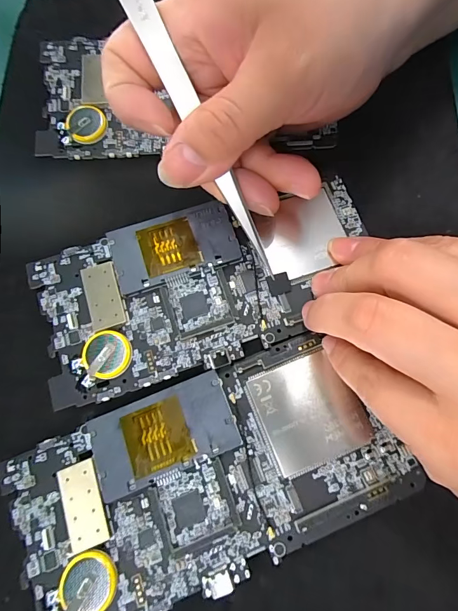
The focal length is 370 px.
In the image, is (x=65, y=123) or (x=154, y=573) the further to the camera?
(x=65, y=123)

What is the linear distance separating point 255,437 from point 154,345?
58mm

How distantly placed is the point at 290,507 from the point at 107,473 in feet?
0.237

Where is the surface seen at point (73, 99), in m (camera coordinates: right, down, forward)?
(-0.082, -0.109, 0.193)

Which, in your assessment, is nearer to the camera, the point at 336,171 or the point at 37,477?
the point at 37,477

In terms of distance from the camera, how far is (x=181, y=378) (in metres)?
0.162

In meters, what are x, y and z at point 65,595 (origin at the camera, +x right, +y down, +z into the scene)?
(-0.058, 0.103, 0.141)

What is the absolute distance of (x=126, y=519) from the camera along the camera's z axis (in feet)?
0.488

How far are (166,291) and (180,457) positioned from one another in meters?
0.070

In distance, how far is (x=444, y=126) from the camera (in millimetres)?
186

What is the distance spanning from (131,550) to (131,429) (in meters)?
0.043

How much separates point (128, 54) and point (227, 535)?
7.20 inches

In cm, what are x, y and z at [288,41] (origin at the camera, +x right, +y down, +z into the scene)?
(2.0, -8.8, 11.9)

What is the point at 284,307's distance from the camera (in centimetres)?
16.9

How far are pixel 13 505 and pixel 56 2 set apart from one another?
27.1 centimetres

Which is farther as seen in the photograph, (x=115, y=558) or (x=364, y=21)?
(x=115, y=558)

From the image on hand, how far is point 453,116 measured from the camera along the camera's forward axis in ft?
0.613

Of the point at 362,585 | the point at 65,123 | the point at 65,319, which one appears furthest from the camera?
the point at 65,123

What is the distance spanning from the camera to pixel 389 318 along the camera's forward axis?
112 millimetres

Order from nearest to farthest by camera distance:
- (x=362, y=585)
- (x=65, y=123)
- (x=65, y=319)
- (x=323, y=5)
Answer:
(x=323, y=5)
(x=362, y=585)
(x=65, y=319)
(x=65, y=123)

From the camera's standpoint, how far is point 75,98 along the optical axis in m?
0.193

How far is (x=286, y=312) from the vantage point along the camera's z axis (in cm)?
16.8

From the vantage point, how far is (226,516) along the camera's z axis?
0.147 m
